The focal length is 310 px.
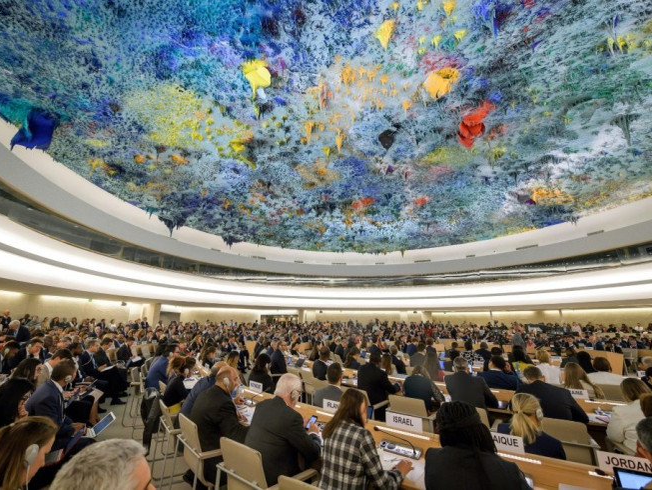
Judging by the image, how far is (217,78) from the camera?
5.64 m

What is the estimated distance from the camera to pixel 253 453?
87.0 inches

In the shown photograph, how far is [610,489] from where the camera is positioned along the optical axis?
212 cm

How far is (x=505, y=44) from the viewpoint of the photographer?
5.16m

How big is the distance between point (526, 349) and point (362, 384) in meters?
9.20

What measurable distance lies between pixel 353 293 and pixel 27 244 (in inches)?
752

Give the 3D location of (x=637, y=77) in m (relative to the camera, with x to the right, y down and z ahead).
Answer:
(5.65, -3.04, 5.75)

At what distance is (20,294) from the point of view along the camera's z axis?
13.3 meters

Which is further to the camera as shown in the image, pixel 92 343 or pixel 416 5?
pixel 92 343

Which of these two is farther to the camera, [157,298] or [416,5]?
[157,298]

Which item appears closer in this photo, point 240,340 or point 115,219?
point 115,219

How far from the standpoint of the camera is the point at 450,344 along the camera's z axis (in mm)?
13245

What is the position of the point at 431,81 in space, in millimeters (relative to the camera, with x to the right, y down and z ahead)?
(1980, -3075, 5836)

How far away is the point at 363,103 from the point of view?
20.8ft

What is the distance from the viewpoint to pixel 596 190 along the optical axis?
9961 millimetres

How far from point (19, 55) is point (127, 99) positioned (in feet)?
5.10

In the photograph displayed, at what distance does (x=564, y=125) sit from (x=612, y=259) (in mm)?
9362

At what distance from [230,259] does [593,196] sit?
15.4 m

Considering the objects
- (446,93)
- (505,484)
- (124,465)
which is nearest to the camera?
(124,465)

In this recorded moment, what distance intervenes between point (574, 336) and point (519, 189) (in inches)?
340

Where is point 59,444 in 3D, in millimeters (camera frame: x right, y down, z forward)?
(-2979, 2223, 3314)

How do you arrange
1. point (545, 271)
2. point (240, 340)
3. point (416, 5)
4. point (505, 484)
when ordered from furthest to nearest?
point (545, 271) > point (240, 340) > point (416, 5) > point (505, 484)

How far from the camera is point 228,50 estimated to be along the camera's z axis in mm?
5113
